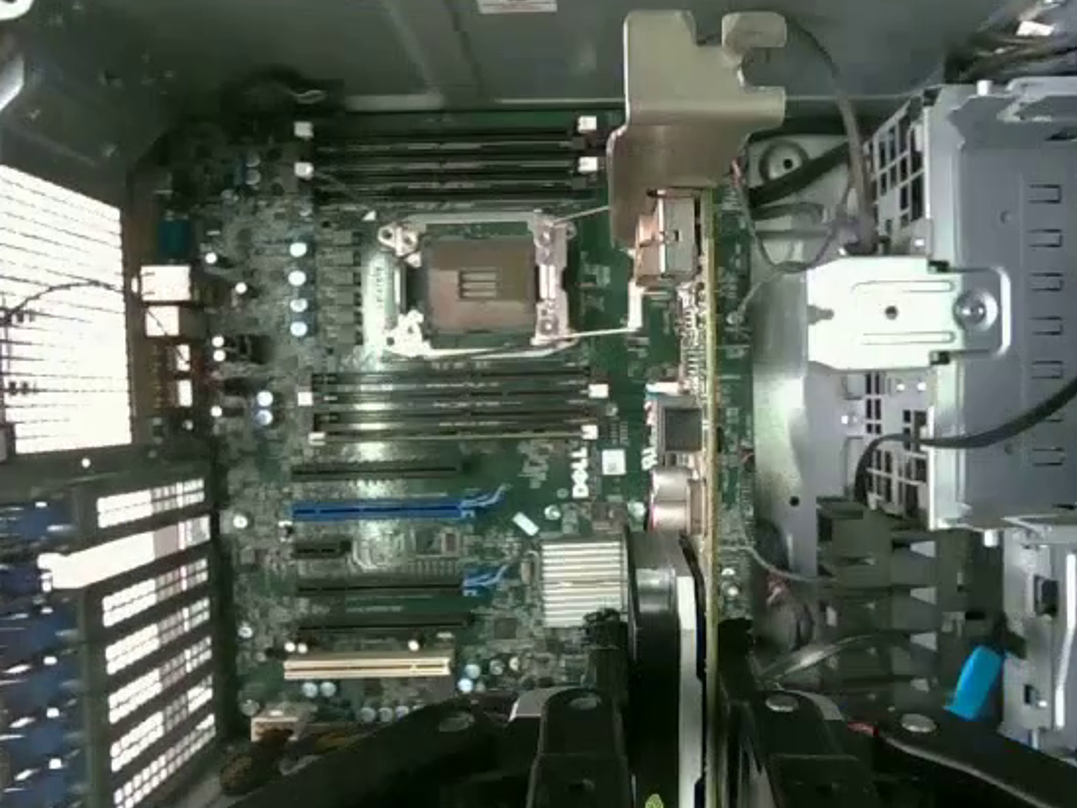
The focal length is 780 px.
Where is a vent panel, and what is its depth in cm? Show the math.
Pixel: (57, 310)
Endpoints: (56, 184), (67, 449)
Span in pixels = √((67 - 56)² + (449 - 184)²) = 265 px
Actual span ≈ 11.1 cm
Distance = focal length · actual span / span in pixels = 780 · 11.1 / 265 = 32.7 cm
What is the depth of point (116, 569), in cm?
32.0
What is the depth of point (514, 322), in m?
0.402
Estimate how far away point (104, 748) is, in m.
0.309
